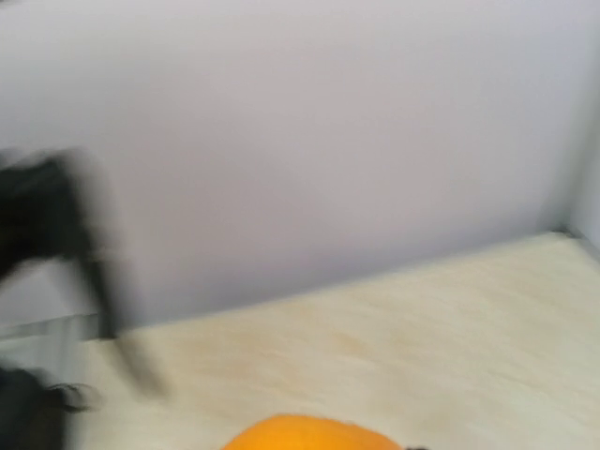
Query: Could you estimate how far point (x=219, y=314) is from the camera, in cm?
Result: 58.0cm
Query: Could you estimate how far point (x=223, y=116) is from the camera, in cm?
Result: 49.4cm
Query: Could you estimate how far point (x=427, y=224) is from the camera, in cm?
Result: 67.6cm
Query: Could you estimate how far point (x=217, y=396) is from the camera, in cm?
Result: 48.6cm
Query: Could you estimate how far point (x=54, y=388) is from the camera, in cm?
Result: 46.4cm
